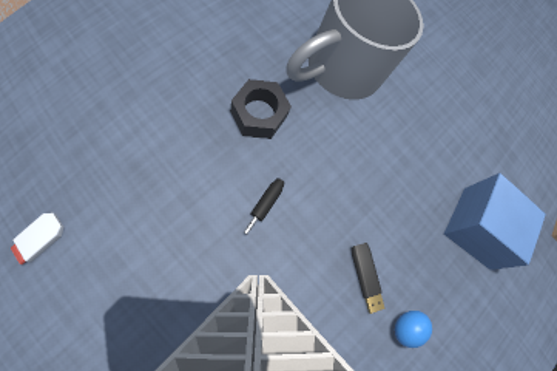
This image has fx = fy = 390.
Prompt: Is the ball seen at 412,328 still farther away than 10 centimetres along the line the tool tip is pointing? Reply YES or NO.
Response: NO.

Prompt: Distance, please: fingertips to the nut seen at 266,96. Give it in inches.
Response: That's about 6.7 inches.

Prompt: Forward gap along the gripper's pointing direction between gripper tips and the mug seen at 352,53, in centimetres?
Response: 14.4 centimetres more.

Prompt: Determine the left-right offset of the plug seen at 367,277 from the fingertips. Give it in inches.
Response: About 2.8 inches right, I think.

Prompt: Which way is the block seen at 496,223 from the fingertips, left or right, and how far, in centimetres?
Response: Something like 16.7 centimetres right.

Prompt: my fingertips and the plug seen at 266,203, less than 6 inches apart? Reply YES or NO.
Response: YES.

